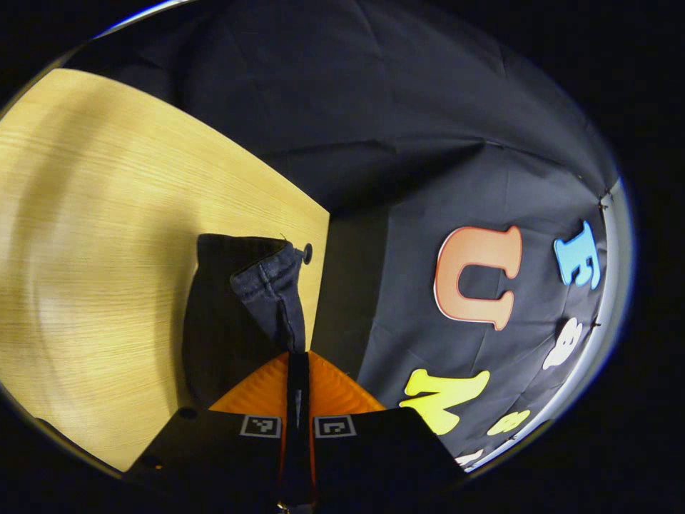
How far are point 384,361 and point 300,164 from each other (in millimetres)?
702

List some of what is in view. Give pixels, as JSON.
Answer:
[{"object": "jeans", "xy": [226, 320]}, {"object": "table", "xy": [62, 250]}]

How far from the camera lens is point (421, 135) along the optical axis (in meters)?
0.52

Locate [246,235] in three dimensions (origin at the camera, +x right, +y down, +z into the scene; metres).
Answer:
(-0.140, -0.037, 0.312)

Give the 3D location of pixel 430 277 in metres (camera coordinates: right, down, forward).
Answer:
(0.231, 0.058, 0.562)

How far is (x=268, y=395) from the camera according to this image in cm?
8.3

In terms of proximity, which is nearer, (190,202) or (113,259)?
(113,259)

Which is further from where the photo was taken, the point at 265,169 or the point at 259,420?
the point at 265,169

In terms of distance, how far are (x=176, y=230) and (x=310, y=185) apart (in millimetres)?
570

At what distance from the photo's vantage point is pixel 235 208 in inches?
10.97

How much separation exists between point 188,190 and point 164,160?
49 millimetres

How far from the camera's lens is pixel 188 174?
188mm

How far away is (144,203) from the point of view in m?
0.14

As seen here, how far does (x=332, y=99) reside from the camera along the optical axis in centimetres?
45.6

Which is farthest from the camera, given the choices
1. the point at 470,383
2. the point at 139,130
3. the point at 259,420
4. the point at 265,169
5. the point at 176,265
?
the point at 470,383

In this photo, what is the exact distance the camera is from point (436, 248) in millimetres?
561

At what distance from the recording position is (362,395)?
89mm

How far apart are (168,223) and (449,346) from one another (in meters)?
0.67
